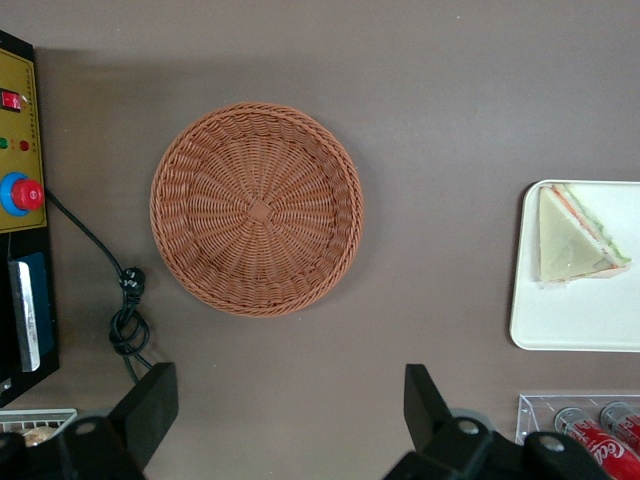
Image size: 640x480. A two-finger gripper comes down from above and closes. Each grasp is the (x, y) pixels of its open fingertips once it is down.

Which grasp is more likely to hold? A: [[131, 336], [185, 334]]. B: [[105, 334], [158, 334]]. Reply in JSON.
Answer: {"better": "B", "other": "finger_hits_object"}

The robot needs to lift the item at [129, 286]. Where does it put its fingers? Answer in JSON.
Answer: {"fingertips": [[110, 311], [153, 317]]}

